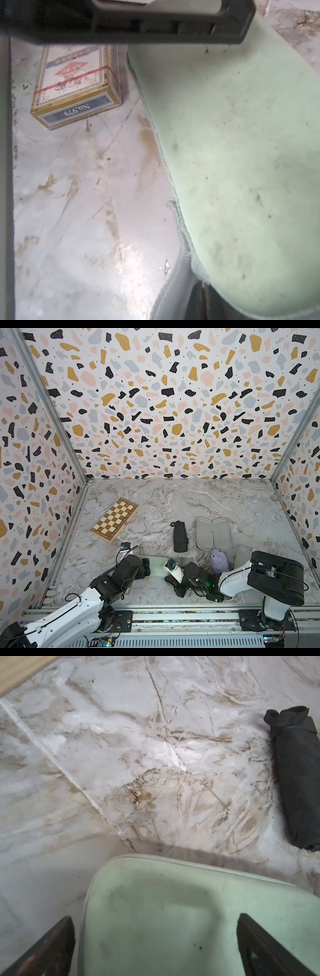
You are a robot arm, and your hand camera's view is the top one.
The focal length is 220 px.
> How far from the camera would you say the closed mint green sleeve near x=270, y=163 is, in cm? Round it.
about 8 centimetres
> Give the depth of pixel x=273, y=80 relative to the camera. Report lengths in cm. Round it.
about 10 centimetres
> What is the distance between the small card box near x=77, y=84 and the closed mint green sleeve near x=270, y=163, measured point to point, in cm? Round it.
about 15 centimetres
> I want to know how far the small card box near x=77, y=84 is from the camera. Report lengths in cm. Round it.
about 18 centimetres
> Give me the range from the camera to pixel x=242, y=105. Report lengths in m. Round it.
about 0.10 metres
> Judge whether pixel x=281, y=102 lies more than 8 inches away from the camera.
no
